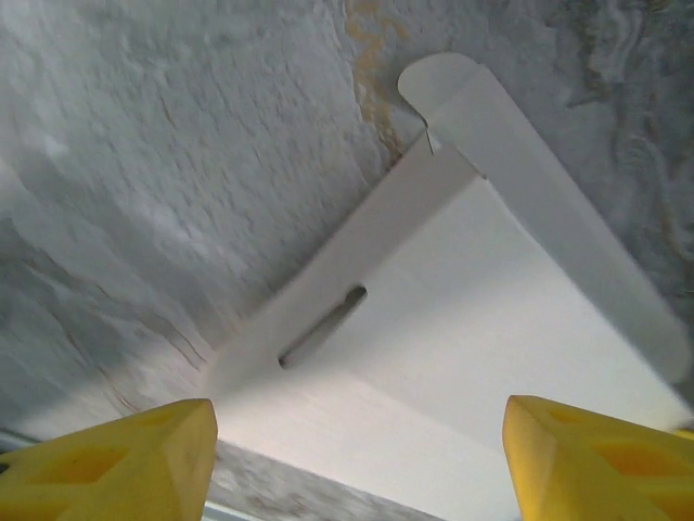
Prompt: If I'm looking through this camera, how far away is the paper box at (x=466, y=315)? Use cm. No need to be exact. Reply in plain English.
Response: Along the camera's viewing axis, the paper box at (x=466, y=315) is 14 cm out.

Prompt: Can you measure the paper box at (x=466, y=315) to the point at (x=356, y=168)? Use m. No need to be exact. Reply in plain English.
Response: The 3D distance between the paper box at (x=466, y=315) and the point at (x=356, y=168) comes to 0.07 m.

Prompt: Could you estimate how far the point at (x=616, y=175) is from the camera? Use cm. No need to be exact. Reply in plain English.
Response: From the lens, the point at (x=616, y=175) is about 18 cm away.

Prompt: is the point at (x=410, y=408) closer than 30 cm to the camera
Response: Yes.

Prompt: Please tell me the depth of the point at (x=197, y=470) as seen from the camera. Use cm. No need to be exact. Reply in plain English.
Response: Seen from the camera, the point at (x=197, y=470) lies at a depth of 8 cm.

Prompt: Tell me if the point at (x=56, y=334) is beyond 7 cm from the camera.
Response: Yes.

